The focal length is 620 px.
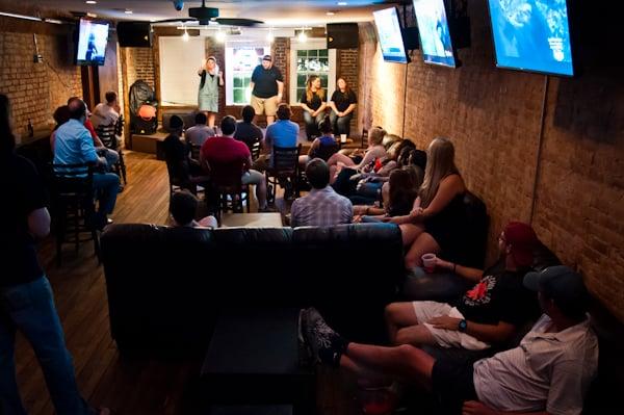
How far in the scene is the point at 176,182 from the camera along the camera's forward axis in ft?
24.4

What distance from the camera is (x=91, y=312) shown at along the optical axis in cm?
491

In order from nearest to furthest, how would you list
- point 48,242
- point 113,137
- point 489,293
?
point 489,293, point 48,242, point 113,137

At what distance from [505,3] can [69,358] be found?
314cm

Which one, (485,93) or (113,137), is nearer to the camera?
(485,93)

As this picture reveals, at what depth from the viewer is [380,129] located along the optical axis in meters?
7.95

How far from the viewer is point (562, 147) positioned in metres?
3.70

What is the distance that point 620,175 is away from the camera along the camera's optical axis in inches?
118

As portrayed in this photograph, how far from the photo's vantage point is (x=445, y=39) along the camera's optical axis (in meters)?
5.40

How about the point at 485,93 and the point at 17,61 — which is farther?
the point at 17,61

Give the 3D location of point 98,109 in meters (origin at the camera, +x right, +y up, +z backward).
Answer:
(-3.42, 1.56, -9.93)

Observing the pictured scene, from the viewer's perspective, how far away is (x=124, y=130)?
43.2 ft

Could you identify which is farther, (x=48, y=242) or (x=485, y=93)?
(x=48, y=242)

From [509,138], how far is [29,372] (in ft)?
12.1

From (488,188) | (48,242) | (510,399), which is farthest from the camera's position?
(48,242)

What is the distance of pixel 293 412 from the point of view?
3.15 metres

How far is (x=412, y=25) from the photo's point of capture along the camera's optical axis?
27.2 ft

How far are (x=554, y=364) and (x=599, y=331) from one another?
0.43m

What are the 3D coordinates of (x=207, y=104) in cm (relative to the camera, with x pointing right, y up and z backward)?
(-221, 218, -1313)

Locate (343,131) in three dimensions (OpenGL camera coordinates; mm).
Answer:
(596, 1426, -11664)

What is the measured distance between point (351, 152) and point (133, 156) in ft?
15.9

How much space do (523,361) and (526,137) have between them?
6.42ft

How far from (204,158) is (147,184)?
2.97 metres
